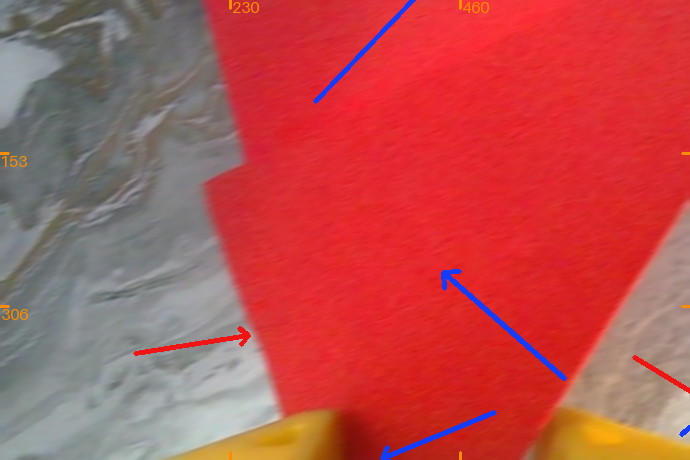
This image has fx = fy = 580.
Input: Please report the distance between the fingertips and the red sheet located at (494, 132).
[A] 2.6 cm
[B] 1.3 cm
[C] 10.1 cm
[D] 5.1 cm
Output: D
